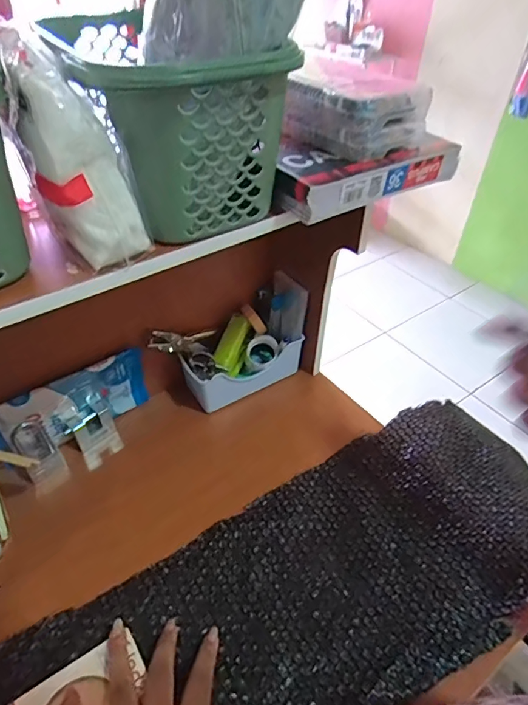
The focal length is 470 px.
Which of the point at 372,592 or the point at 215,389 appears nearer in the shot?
the point at 372,592

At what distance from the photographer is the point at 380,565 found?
0.47 meters

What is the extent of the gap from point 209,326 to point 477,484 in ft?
1.26

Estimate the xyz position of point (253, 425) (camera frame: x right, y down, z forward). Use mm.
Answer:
(-13, 95, 606)

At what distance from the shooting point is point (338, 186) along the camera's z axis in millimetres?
365

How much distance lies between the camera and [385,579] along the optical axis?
1.508 feet

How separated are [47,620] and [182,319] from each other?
1.132 feet

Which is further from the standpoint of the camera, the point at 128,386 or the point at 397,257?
the point at 397,257

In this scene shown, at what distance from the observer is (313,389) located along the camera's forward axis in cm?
65.7

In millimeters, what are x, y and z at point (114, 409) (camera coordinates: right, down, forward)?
(-194, 73, 602)

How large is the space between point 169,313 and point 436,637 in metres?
0.44

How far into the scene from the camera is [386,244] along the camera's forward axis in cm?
212.2

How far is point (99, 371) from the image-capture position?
1.785ft

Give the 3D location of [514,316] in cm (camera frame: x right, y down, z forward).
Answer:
(99.2, -14.1, 184.3)

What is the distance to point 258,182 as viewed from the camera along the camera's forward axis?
347mm

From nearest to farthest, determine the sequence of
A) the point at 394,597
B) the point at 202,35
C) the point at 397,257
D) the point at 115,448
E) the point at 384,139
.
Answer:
the point at 202,35 → the point at 384,139 → the point at 394,597 → the point at 115,448 → the point at 397,257

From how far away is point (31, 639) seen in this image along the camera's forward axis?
0.42m

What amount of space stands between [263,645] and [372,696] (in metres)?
0.10

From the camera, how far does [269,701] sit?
0.39 m

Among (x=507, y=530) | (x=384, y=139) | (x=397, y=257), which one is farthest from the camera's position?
(x=397, y=257)

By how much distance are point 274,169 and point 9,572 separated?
18.32 inches

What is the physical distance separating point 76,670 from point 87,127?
411 mm

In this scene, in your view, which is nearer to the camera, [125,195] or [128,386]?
[125,195]
